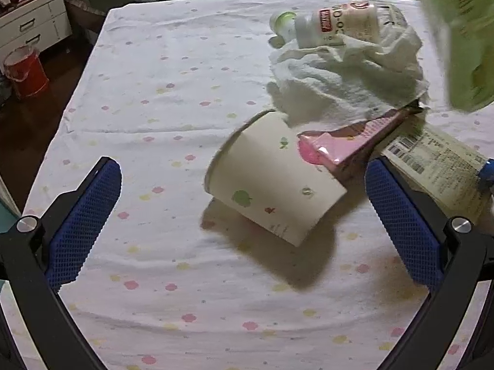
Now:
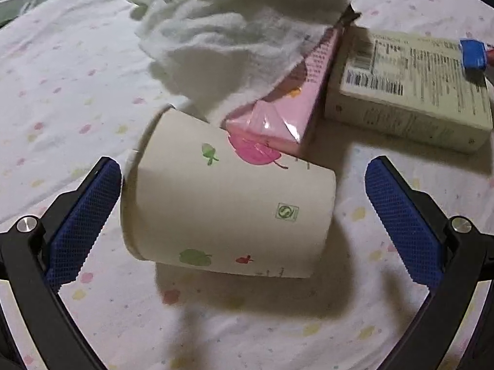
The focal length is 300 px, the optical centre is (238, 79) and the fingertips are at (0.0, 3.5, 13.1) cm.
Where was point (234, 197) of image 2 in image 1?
[285, 170]
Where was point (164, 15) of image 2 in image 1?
[294, 55]
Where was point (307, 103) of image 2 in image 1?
[354, 147]
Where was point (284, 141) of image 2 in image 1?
[328, 161]
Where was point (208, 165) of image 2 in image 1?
[280, 148]
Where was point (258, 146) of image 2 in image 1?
[312, 154]
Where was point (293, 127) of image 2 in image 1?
[338, 156]
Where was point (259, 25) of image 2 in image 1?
[349, 88]
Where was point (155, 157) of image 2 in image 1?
[255, 131]
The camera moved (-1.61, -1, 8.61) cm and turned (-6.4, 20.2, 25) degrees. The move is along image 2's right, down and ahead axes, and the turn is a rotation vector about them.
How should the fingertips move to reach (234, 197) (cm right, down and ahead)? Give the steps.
In image 1: (285, 170)
Lens distortion: small
Corrected for the turn = (285, 170) rotated by (6.4, -20.2, -25) degrees = (208, 130)
Disparity in y = 130 - 197 = -67 px
Pixels from centre = 130 - 79 = 51 px
Depth = (focal length * move down - pixels from centre * move ahead) / disparity = (300 * (-1) - 51 * 8.61) / (-67) = (-300 - 439.11) / (-67) = -739.11 / (-67) = 11.0 cm
Right of the camera ~ -0.2 cm
Down from the camera ~ 4.6 cm
Offset = (right, down, depth) - fingertips = (-0.2, 4.6, 11.0) - (0.0, 3.5, 13.1) = (-0.2, 1.1, -2.1) cm
Is that point where the fingertips would close? yes
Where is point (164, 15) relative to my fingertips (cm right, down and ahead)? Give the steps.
In image 1: (294, 55)
Lens distortion: small
Corrected for the turn = (294, 55) rotated by (6.4, -20.2, -25) degrees = (167, 23)
Disparity in y = 23 - 15 = 8 px, too small to triangulate
Estimated depth ~ 18.7 cm
Right of the camera ~ -4.8 cm
Down from the camera ~ -4.1 cm
Offset = (right, down, depth) - fingertips = (-4.8, -4.1, 18.7) - (0.0, 3.5, 13.1) = (-4.8, -7.6, 5.6) cm
Is that point where the fingertips would close? no
